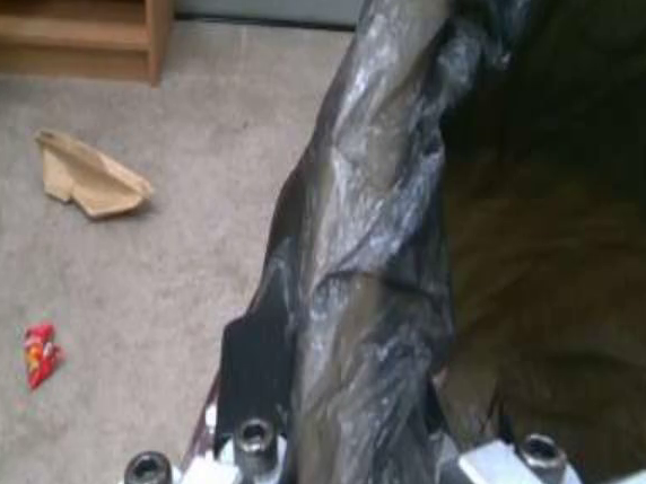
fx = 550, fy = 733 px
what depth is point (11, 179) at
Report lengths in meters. Around 0.81 meters.
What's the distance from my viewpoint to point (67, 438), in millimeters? Somewhere near 552 millimeters.
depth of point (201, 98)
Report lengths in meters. 1.05 meters or so.
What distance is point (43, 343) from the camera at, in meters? About 0.62 meters.
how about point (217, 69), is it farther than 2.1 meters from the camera No.
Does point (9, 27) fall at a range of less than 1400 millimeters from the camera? Yes.
